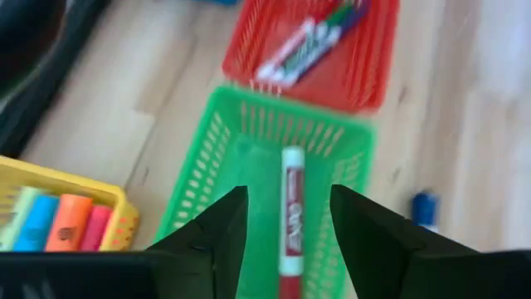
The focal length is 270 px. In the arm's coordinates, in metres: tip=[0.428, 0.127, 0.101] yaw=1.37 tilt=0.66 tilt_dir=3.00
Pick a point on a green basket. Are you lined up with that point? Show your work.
Green basket: at (232, 158)
Spot straight below the gripper: (287, 215)
Error right in the image ≈ -0.044 m
Error up in the image ≈ 0.050 m
Image right, in the arm's axes = (cos(yaw), sin(yaw)) = (cos(1.37), sin(1.37)) = (0.199, 0.980)
Image up, in the arm's axes = (-sin(yaw), cos(yaw)) = (-0.980, 0.199)
Move = error right × image right + error up × image up = -0.044 × (0.199, 0.980) + 0.050 × (-0.980, 0.199) = (-0.058, -0.033) m
Target = tip + move = (0.428, 0.127) + (-0.058, -0.033) = (0.370, 0.094) m
Distance to move = √((-0.058)² + (-0.033)²) = 0.067 m
Lined up (within 0.02 m)? 0.067 ≥ 0.02, so no
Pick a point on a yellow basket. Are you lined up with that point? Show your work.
Yellow basket: at (57, 215)
Spot straight below the gripper: (287, 215)
Error right in the image ≈ -0.156 m
Error up in the image ≈ 0.000 m
Image right, in the arm's axes = (cos(yaw), sin(yaw)) = (cos(1.37), sin(1.37)) = (0.199, 0.980)
Image up, in the arm's axes = (-sin(yaw), cos(yaw)) = (-0.980, 0.199)
Move = error right × image right + error up × image up = -0.156 × (0.199, 0.980) + 0.000 × (-0.980, 0.199) = (-0.031, -0.153) m
Target = tip + move = (0.428, 0.127) + (-0.031, -0.153) = (0.397, -0.026) m
Distance to move = √((-0.031)² + (-0.153)²) = 0.156 m
Lined up (within 0.02 m)? 0.156 ≥ 0.02, so no
